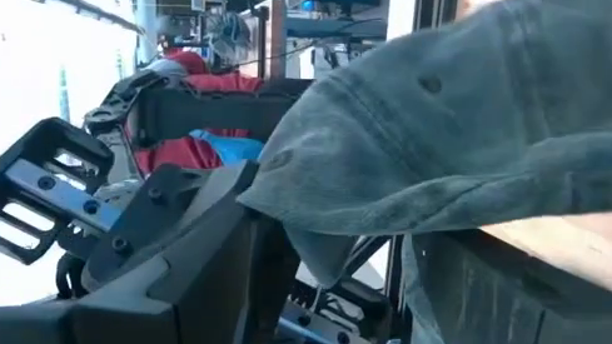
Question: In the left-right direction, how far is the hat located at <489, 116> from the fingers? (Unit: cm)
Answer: Right 3.6 centimeters

